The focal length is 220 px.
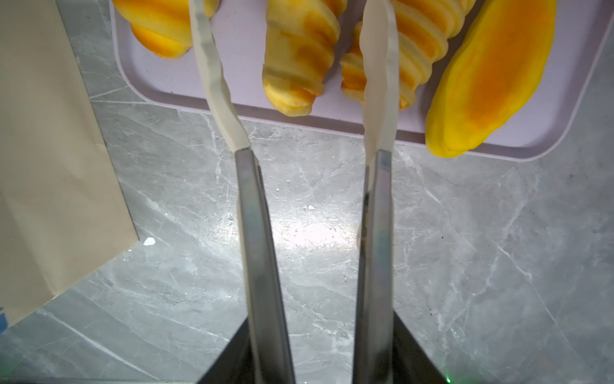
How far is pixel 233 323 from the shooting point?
257 mm

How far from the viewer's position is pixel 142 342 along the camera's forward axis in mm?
266

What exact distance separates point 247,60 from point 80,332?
1.190 feet

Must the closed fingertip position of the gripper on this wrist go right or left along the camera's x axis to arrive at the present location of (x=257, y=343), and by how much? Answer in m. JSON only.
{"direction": "left", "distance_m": 0.016}

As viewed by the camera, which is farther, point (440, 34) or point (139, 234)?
point (139, 234)

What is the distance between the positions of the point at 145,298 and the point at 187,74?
0.24 metres

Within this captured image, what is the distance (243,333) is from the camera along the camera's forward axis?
0.07 meters

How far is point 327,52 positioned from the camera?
5.50 inches

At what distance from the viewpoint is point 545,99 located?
189 mm

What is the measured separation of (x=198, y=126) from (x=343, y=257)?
0.19 meters

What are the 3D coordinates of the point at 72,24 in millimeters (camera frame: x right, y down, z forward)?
(-206, -124, 178)

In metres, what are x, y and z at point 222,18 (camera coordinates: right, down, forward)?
(-0.080, -0.127, 0.174)

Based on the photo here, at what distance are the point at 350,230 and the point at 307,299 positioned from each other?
0.09m

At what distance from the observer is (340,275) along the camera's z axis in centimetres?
23.9

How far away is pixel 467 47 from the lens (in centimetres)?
15.1

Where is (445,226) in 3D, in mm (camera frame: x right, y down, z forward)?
(129, 40, 223)

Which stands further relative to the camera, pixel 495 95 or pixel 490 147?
pixel 490 147

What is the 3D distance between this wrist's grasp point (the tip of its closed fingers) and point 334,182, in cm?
13.0

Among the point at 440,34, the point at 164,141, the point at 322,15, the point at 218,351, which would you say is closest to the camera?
the point at 322,15

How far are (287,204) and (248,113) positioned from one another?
88mm

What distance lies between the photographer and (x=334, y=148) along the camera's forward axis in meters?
0.20

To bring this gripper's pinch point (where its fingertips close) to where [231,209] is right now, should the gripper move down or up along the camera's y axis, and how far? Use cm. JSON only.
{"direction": "up", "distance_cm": 2.8}

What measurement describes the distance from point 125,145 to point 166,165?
0.04 meters

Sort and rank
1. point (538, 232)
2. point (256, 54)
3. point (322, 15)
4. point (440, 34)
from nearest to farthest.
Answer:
point (322, 15)
point (440, 34)
point (256, 54)
point (538, 232)

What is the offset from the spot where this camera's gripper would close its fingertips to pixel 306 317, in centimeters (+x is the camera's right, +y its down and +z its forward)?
(-1.6, 9.6, 15.9)

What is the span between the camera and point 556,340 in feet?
0.85

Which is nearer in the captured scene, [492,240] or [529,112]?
[529,112]
